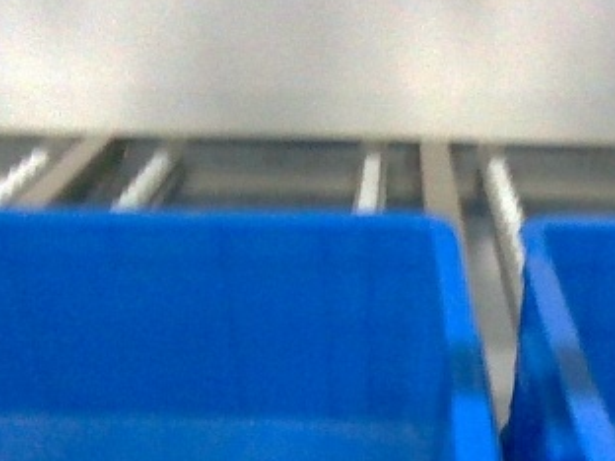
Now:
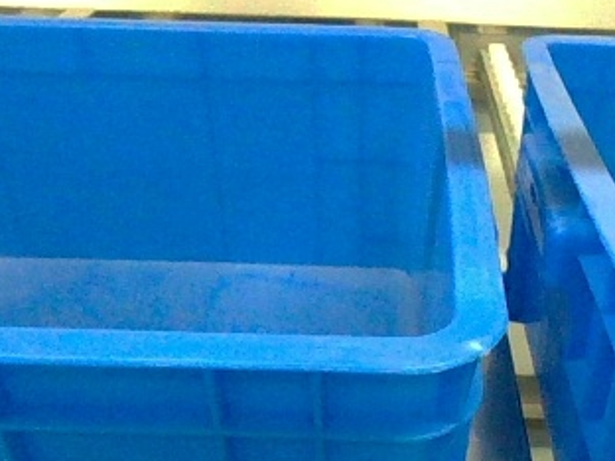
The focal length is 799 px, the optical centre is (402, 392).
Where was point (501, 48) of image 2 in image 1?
[500, 166]
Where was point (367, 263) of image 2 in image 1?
[376, 416]
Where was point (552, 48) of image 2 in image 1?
[546, 233]
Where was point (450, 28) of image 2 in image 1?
[453, 151]
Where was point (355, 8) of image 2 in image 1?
[361, 129]
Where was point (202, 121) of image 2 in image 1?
[220, 296]
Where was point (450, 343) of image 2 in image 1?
out of view
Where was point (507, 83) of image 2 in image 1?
[506, 202]
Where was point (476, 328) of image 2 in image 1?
out of view
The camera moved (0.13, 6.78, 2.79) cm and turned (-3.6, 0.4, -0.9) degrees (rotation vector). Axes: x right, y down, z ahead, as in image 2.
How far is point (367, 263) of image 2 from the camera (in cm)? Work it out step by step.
Match in image 1: (376, 416)
Lens distortion: small
With the camera's turn undone = (376, 416) rotated by (3.6, -0.4, 0.9) degrees = (370, 365)
Shift in y = 365 - 263 = 102 px
Pixels from centre = 365 - 392 = -27 px
Depth = (focal length × move down - pixels from centre × move ahead) / shift = (799 × 6.78 - (-27) × 2.79) / 102 = (5417.22 - (-75.33)) / 102 = 5492.55 / 102 = 53.8 cm
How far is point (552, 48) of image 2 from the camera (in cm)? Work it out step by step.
Match in image 1: (546, 233)
Lens distortion: small
With the camera's turn undone = (546, 233) rotated by (3.6, -0.4, 0.9) degrees = (545, 183)
Shift in y = 183 - 48 = 135 px
Pixels from centre = 183 - 392 = -209 px
Depth = (focal length × move down - pixels from centre × move ahead) / shift = (799 × 6.78 - (-209) × 2.79) / 135 = (5417.22 - (-583.11)) / 135 = 6000.33 / 135 = 44.4 cm
